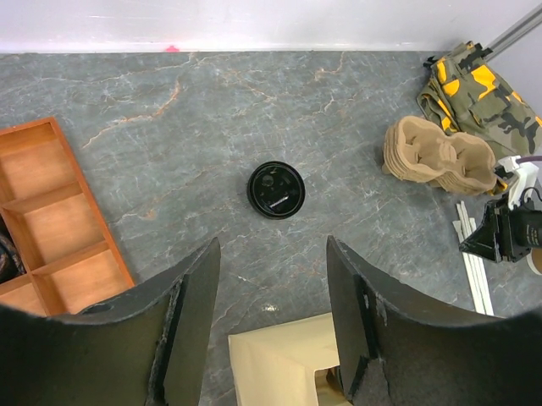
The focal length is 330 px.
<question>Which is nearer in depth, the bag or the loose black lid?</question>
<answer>the bag</answer>
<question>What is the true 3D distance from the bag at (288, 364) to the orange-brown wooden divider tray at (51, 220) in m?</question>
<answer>~0.356m</answer>
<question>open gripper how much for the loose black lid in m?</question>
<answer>~0.090m</answer>
